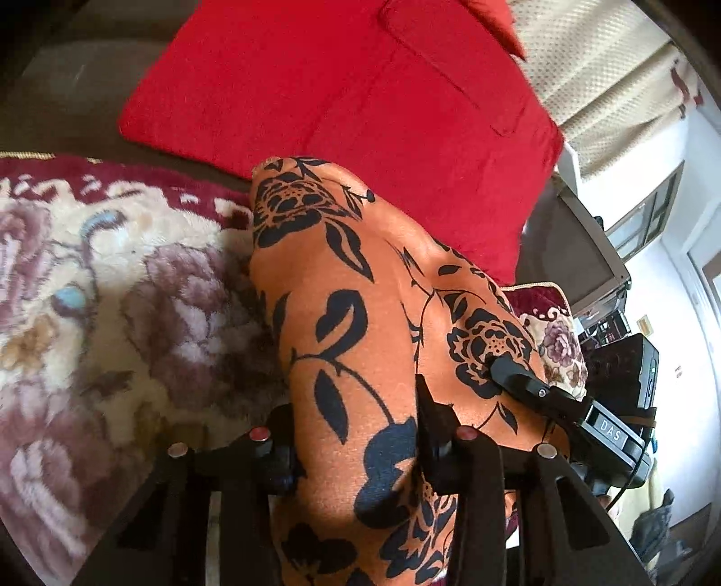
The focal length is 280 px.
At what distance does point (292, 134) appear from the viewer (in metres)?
0.313

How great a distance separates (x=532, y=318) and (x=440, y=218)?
0.397 meters

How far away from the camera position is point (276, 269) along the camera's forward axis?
0.354 ft

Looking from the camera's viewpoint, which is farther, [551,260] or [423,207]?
[551,260]

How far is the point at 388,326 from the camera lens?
0.317 feet

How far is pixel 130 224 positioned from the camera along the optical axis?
18.3 cm

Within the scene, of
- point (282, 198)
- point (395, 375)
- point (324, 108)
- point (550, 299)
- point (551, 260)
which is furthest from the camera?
point (551, 260)

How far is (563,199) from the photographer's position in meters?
0.834

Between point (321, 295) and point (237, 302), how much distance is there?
16.0 centimetres

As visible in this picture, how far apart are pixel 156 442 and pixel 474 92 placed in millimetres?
707

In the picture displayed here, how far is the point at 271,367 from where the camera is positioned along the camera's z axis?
21.6cm

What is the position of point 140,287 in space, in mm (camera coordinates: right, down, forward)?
(-170, -18, 166)

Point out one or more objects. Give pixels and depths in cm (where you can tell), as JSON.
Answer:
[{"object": "red cushion", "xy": [361, 99], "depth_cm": 33.0}, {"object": "plush floral blanket", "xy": [113, 280]}]

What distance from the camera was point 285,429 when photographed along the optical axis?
0.084 metres

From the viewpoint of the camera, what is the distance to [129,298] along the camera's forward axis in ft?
0.510

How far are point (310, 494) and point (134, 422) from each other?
14.0 cm

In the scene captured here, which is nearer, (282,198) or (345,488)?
(345,488)

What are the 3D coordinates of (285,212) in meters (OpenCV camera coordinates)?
(-0.035, -0.047, 0.124)
